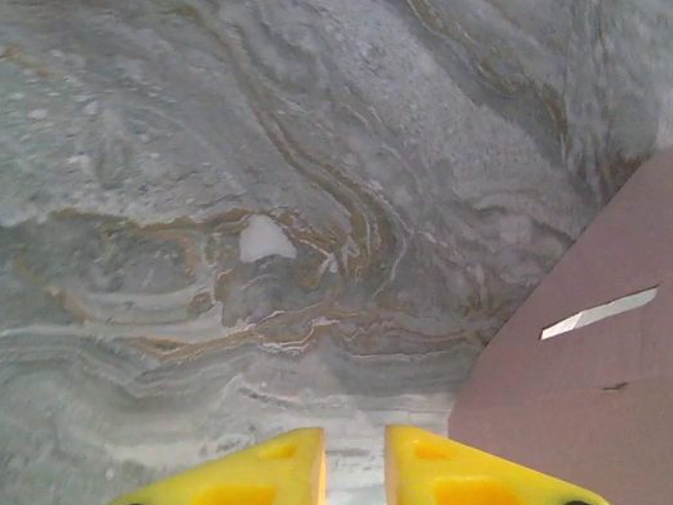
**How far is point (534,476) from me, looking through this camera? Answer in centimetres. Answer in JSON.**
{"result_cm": 6.8}

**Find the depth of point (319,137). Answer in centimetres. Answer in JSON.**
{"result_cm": 20.7}

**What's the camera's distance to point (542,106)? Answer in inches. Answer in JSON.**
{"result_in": 11.1}

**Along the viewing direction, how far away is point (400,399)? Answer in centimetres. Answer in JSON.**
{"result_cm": 19.8}

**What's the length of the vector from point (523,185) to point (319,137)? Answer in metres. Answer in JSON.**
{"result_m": 0.118}

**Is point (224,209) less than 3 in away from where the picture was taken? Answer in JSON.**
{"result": false}

